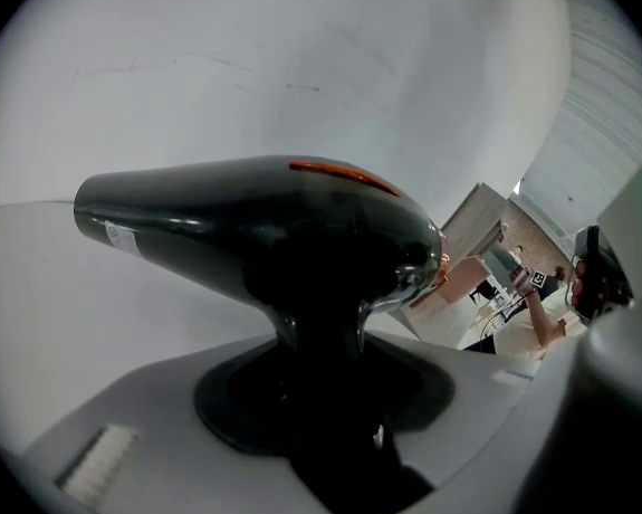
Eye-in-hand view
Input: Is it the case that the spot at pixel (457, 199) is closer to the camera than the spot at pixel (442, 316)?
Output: Yes.
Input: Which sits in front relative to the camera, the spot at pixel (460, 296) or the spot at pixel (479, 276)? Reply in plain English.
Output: The closer one is the spot at pixel (479, 276).
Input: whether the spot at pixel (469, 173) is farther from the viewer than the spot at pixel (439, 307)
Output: No.
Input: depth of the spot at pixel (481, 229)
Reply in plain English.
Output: About 46.0 centimeters.
